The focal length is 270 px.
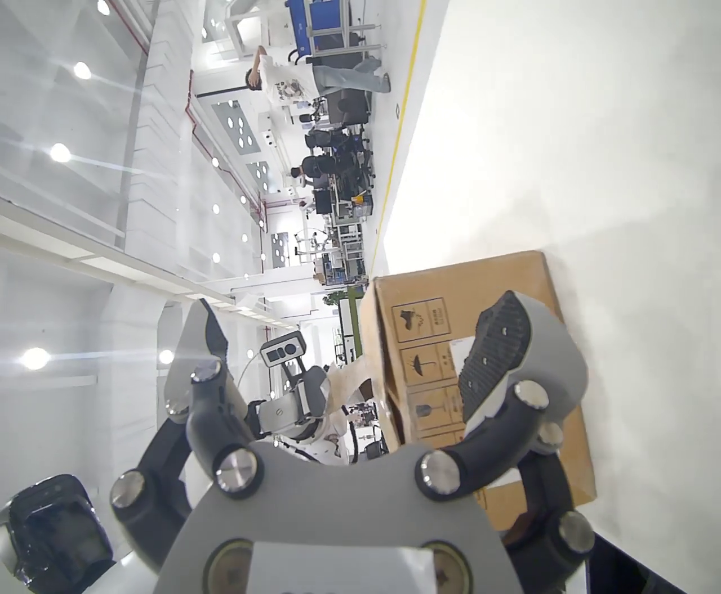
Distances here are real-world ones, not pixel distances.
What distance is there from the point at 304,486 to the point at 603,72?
0.865 ft

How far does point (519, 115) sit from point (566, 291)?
0.167 m

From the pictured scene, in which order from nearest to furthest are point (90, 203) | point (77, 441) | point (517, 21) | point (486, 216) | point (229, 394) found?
point (229, 394), point (517, 21), point (486, 216), point (77, 441), point (90, 203)

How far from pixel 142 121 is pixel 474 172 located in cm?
635.2

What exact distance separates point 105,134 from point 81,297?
2.636 m

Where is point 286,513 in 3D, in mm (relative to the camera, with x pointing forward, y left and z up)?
(51, 14, -44)

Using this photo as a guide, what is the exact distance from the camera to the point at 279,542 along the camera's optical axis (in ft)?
0.150

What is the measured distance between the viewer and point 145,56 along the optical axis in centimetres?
449.8

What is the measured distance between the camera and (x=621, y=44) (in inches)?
5.22

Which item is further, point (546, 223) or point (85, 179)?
point (85, 179)

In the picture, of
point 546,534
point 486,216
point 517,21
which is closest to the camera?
point 546,534

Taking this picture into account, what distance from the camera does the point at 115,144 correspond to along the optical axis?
4157mm

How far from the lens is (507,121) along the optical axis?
0.254 m

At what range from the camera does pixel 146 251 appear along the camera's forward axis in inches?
175.16

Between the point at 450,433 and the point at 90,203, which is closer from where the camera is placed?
the point at 450,433

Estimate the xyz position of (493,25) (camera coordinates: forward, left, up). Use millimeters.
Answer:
(237, -135, 257)

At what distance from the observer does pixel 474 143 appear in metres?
0.323

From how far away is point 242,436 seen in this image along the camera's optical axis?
0.070 meters

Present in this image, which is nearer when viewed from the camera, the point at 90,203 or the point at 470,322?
the point at 470,322

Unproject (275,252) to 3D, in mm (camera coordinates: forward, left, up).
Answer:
(7002, 2085, 924)

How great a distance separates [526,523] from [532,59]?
0.306m

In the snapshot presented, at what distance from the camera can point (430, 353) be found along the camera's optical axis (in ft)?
0.768

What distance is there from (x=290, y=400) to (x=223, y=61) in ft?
24.181
